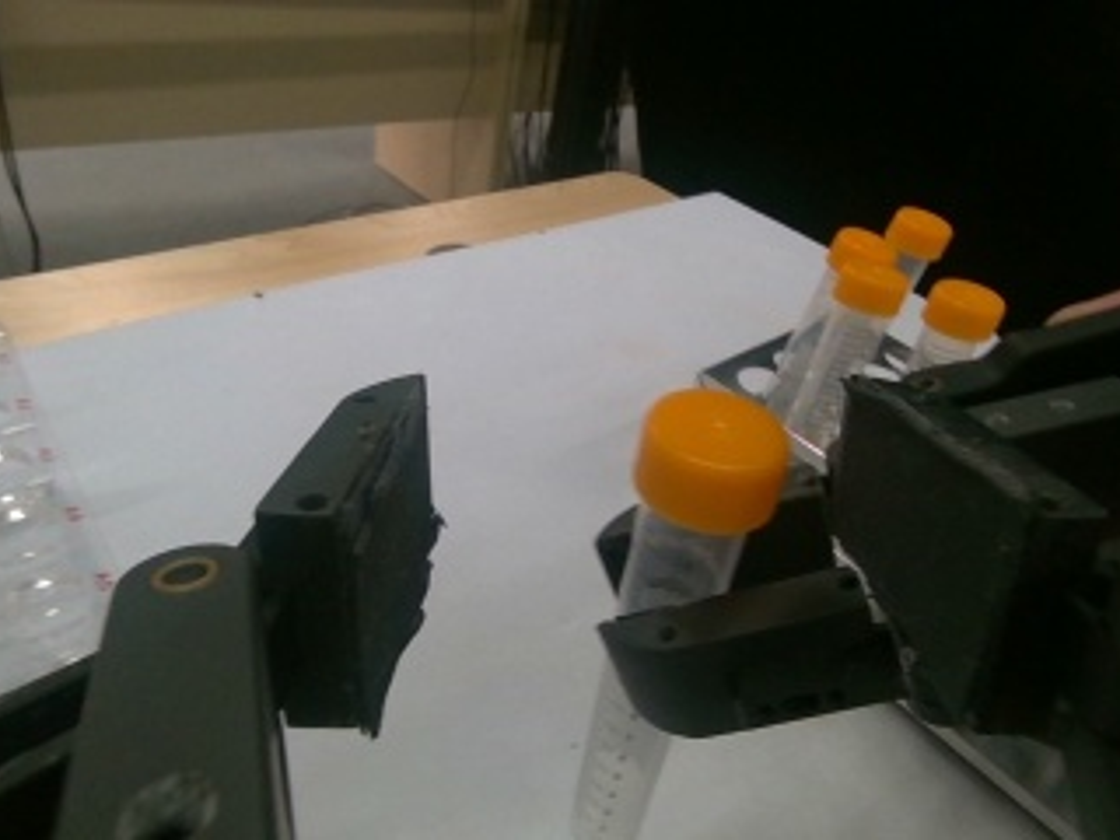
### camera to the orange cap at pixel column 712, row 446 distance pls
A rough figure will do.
4 inches

